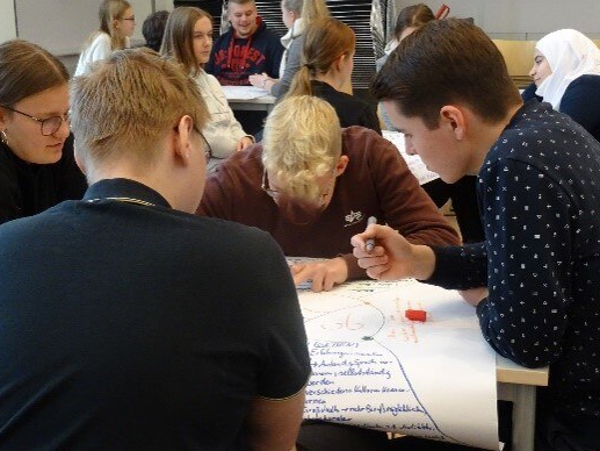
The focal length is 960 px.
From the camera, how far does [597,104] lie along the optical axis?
3.71 meters

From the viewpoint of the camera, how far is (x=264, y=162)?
7.23 feet

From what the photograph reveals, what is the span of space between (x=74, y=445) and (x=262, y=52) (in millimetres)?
5147

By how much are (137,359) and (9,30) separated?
5.21 m

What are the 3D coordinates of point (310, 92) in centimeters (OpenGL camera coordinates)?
(4, 46, -337)

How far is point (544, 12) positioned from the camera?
801 centimetres

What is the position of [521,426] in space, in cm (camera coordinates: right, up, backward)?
(36, -33, -158)

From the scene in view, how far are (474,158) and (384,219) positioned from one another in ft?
2.29

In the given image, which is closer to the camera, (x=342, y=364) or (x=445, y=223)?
(x=342, y=364)

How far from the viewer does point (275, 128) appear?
2.21 m

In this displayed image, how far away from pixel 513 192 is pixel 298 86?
1.97 meters

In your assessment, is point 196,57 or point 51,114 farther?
point 196,57

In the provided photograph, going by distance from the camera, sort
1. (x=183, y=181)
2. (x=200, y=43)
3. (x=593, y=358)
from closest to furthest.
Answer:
(x=183, y=181) < (x=593, y=358) < (x=200, y=43)

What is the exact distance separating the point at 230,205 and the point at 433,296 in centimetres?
57

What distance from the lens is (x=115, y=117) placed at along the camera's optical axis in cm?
126

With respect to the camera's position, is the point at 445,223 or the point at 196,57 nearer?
the point at 445,223

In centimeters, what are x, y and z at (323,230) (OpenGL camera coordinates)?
(6, -1, -230)

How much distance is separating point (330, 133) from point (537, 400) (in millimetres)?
817

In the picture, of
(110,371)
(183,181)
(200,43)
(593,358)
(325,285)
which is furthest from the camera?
(200,43)

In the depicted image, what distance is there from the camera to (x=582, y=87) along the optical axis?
3727 millimetres

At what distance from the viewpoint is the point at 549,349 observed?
1517mm

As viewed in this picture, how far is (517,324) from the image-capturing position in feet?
4.93

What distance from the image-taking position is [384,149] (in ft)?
7.69
